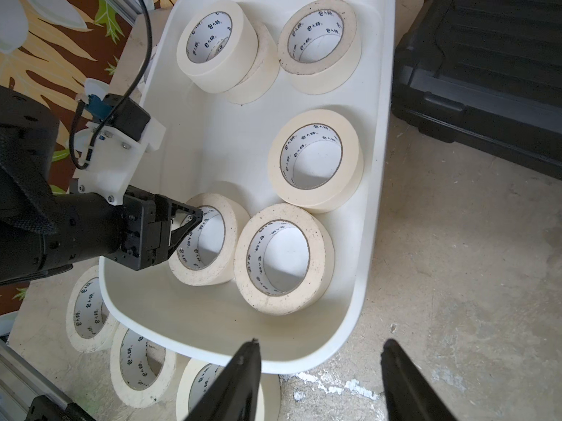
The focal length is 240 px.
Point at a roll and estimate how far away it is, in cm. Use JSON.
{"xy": [320, 44], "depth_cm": 36.8}
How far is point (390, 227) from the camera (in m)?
0.281
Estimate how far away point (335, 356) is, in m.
0.271
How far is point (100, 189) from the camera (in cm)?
22.7
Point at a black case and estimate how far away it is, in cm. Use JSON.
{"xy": [532, 80], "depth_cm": 19.6}
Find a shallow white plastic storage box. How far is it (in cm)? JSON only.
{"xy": [211, 155], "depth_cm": 39.2}
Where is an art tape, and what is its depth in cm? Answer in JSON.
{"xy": [211, 32], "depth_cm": 37.5}
